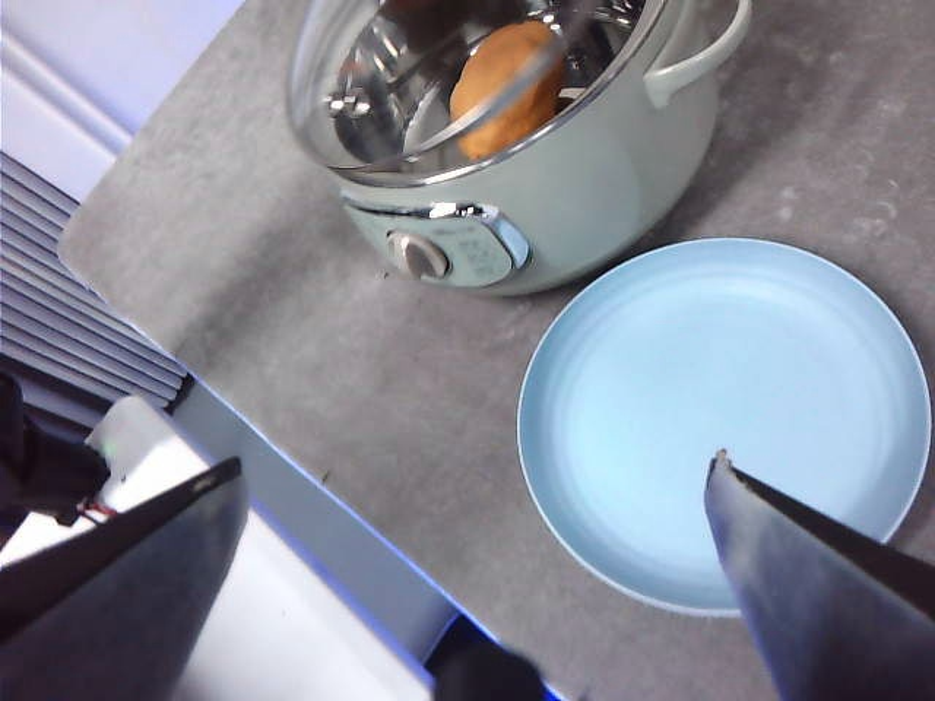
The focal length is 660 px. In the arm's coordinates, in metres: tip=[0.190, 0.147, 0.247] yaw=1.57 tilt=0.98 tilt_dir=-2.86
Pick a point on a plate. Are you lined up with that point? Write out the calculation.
Plate: at (731, 416)
Going straight down, the gripper lands at: (659, 641)
Gap right in the image ≈ 0.054 m
Gap up in the image ≈ 0.105 m
Image right, in the arm's axes = (cos(yaw), sin(yaw)) = (cos(1.57), sin(1.57)) = (0.001, 1.000)
Image up, in the arm's axes = (-sin(yaw), cos(yaw)) = (-1.000, 0.001)
Move = gap right × image right + gap up × image up = 0.054 × (0.001, 1.000) + 0.105 × (-1.000, 0.001) = (-0.105, 0.054) m
Target = tip + move = (0.190, 0.147) + (-0.105, 0.054) = (0.085, 0.201) m
Length of the move = √((-0.105)² + 0.054²) = 0.118 m
Lined up (within 0.02 m)? 0.118 ≥ 0.02, so no
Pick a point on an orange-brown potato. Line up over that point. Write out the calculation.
Orange-brown potato: at (500, 82)
Going straight down, the gripper lands at: (659, 641)
Gap right in the image ≈ -0.035 m
Gap up in the image ≈ 0.292 m
Image right, in the arm's axes = (cos(yaw), sin(yaw)) = (cos(1.57), sin(1.57)) = (0.001, 1.000)
Image up, in the arm's axes = (-sin(yaw), cos(yaw)) = (-1.000, 0.001)
Move = gap right × image right + gap up × image up = -0.035 × (0.001, 1.000) + 0.292 × (-1.000, 0.001) = (-0.292, -0.035) m
Target = tip + move = (0.190, 0.147) + (-0.292, -0.035) = (-0.102, 0.112) m
Length of the move = √((-0.292)² + (-0.035)²) = 0.294 m
Lined up before moving (within 0.02 m)? 0.294 ≥ 0.02, so no
